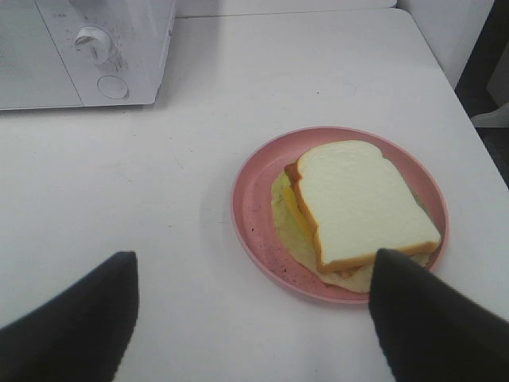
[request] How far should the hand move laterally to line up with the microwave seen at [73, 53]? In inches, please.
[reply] 7.9 in to the left
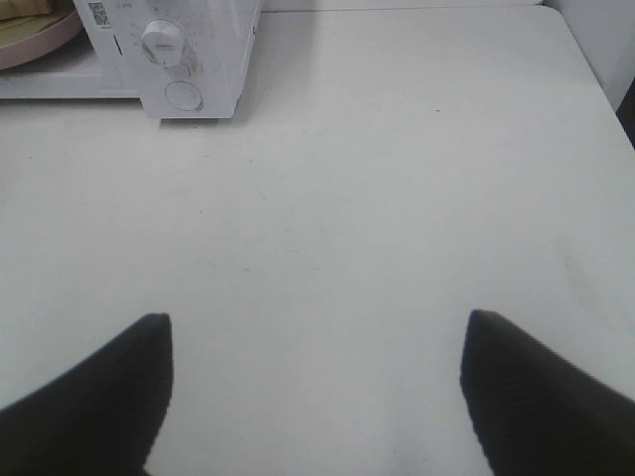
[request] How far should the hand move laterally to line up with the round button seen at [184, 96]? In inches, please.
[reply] 5.0 in to the left
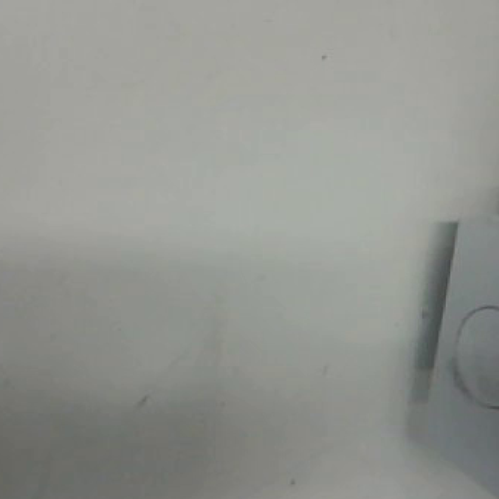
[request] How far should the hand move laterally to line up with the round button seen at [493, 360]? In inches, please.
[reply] 3.4 in to the right
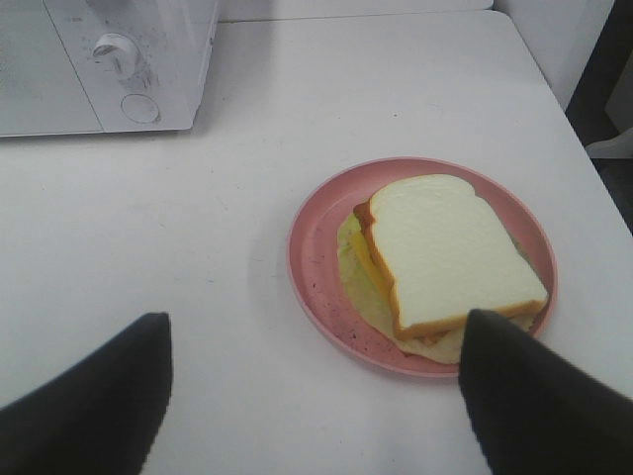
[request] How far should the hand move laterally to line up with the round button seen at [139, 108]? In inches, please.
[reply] 6.6 in to the left
